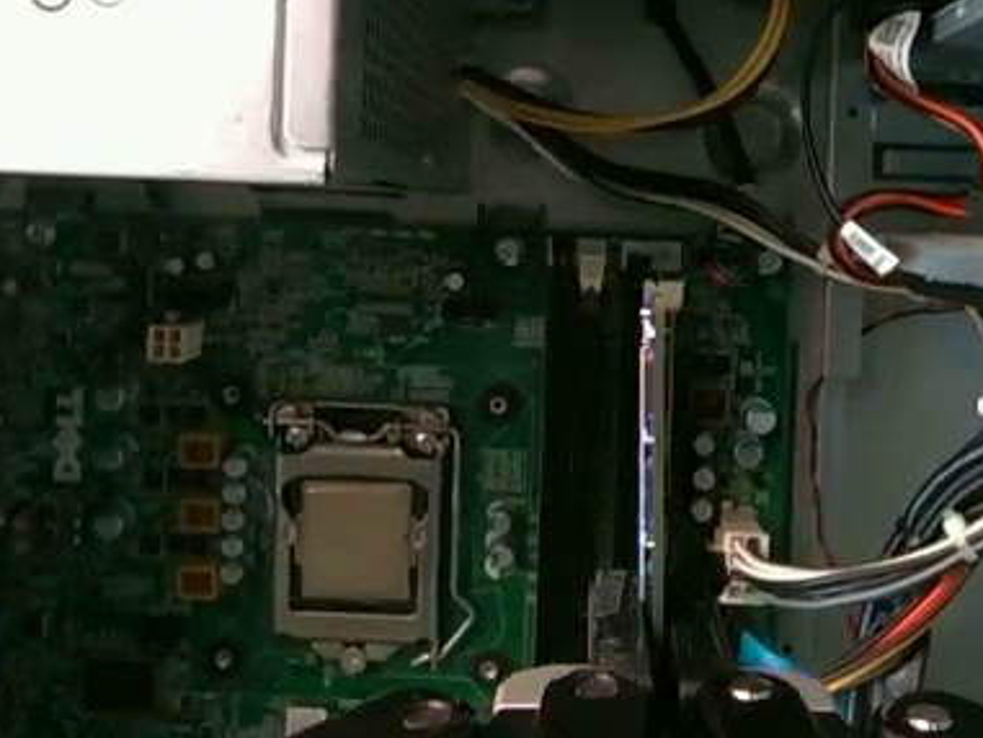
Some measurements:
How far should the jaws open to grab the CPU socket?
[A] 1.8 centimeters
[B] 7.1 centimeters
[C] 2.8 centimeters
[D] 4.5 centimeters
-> D
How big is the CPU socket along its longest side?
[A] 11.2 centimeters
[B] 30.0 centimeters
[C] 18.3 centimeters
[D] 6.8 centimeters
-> D
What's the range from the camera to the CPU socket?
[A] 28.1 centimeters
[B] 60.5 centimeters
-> A
